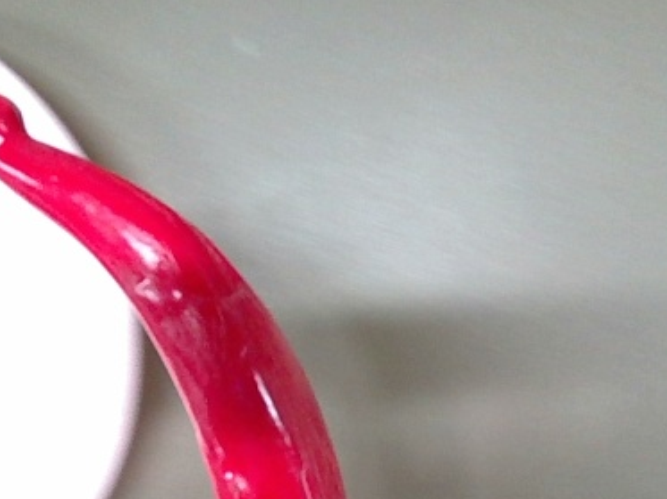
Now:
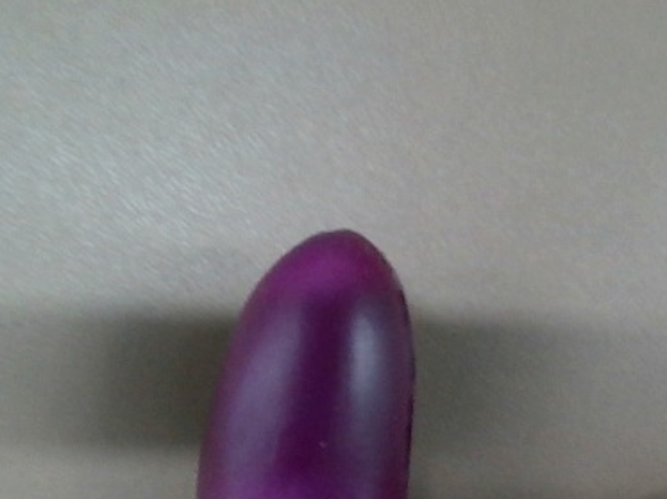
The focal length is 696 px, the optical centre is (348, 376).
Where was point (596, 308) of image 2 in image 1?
out of view
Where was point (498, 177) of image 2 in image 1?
out of view
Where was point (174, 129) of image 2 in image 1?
out of view
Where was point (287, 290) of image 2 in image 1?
moved
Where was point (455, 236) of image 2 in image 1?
out of view
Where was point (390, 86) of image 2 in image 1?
out of view
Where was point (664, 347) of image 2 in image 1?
out of view
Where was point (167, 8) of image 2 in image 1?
out of view
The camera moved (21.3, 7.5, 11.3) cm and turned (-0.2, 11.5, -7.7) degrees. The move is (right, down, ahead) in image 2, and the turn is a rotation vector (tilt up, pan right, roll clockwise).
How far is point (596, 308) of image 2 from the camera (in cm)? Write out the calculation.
In image 1: out of view, so can't triangulate
Estimated depth ≈ 16.1 cm
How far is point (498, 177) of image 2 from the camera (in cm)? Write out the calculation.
In image 1: out of view, so can't triangulate
Estimated depth ≈ 15.3 cm
